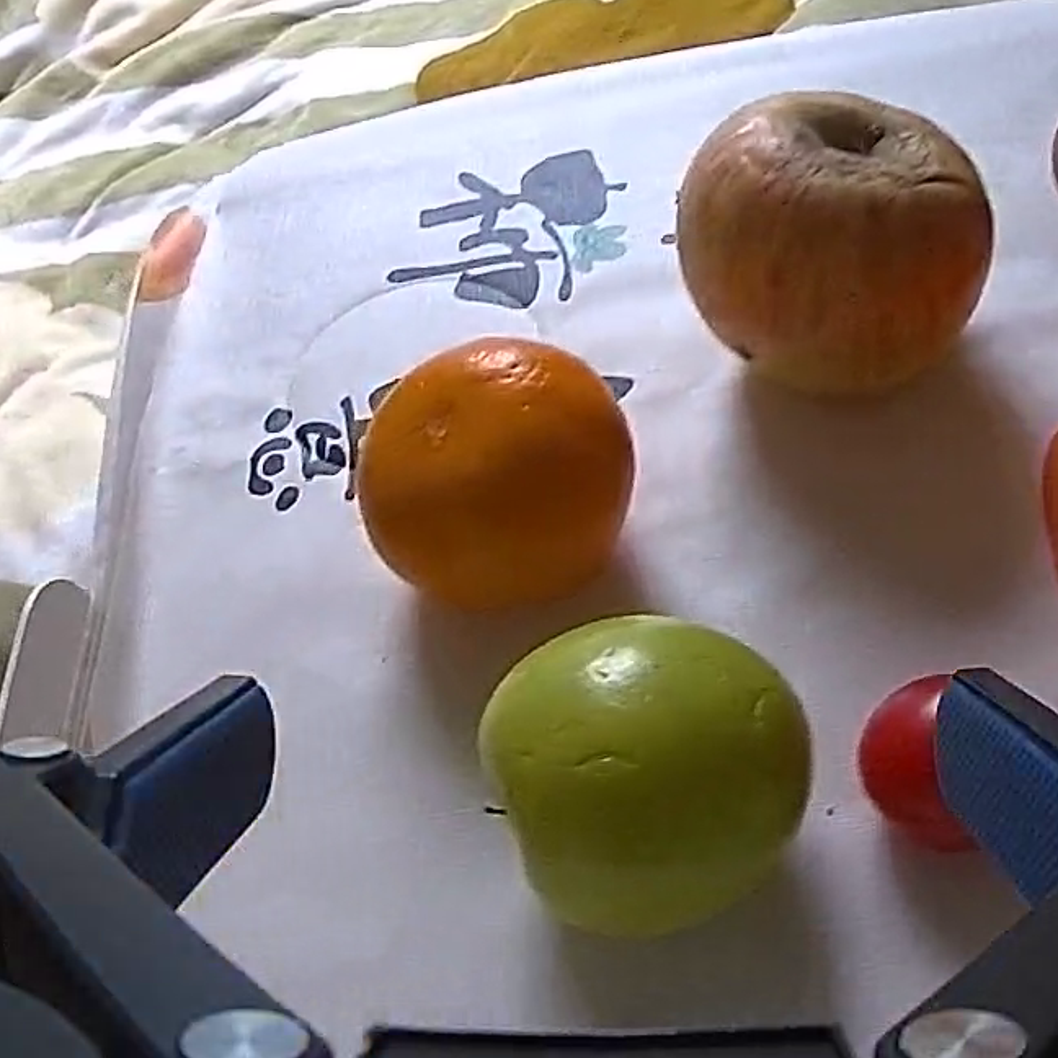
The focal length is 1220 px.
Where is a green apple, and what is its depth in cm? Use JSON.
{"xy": [644, 802], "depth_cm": 18.0}
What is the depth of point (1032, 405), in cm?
27.9
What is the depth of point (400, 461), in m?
0.25
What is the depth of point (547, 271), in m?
0.34
